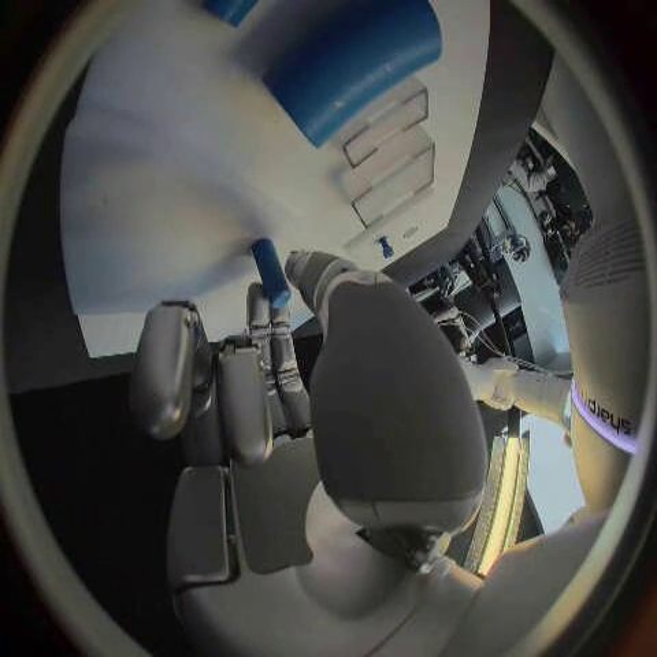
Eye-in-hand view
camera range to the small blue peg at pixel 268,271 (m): 0.121
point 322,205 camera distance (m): 0.132
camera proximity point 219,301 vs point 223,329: point 219,301
